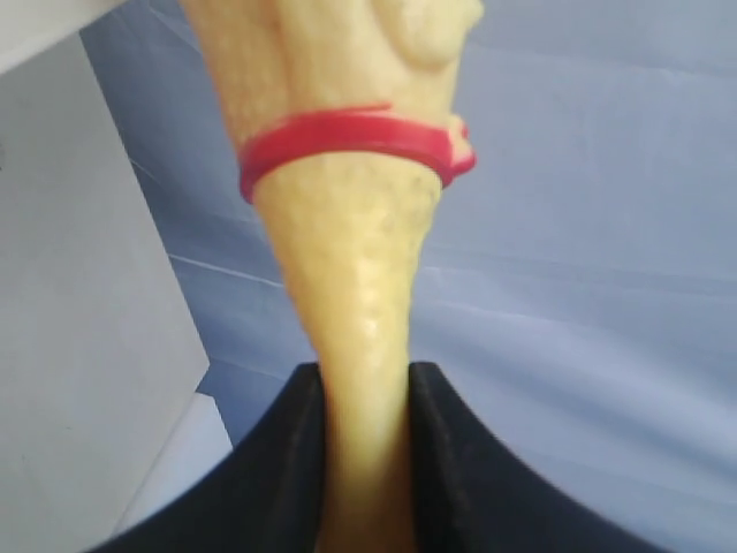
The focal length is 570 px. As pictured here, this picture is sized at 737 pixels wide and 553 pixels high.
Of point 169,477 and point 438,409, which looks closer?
point 438,409

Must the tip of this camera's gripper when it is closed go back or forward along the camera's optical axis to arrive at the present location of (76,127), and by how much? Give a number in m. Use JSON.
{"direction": "forward", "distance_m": 0.264}

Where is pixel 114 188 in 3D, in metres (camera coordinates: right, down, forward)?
(-0.193, -0.049, 0.437)

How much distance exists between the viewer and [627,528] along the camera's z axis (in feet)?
2.493

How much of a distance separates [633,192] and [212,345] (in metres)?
0.615

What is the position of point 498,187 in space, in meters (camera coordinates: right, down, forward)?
(0.111, -0.055, 0.480)

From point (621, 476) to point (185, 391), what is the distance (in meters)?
0.516

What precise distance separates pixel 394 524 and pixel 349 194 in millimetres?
57

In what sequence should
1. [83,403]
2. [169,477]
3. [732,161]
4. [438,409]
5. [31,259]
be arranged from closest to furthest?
[438,409] < [31,259] < [732,161] < [83,403] < [169,477]

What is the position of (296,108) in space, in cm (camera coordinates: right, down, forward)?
(-1.2, -2.5, 9.9)

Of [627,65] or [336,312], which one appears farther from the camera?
[627,65]

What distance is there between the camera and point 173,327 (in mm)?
568

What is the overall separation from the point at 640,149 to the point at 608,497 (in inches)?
19.65

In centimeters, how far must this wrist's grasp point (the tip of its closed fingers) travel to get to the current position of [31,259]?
33.1

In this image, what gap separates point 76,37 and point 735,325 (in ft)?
1.819

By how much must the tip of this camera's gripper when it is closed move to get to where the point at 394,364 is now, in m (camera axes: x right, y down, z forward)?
(0.006, -0.012, -0.018)

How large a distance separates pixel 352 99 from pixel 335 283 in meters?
0.032

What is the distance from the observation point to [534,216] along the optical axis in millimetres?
486

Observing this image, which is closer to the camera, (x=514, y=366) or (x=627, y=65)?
(x=627, y=65)

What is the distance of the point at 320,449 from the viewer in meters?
0.096

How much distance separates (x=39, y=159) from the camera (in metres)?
0.360

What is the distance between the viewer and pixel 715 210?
429 millimetres

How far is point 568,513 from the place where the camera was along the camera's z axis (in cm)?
6.6

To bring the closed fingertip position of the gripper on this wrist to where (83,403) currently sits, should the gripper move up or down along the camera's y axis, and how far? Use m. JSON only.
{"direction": "down", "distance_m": 0.088}

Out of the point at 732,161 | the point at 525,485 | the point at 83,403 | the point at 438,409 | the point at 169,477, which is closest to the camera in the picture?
the point at 525,485

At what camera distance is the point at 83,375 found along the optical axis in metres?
0.447

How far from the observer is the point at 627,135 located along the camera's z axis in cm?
41.5
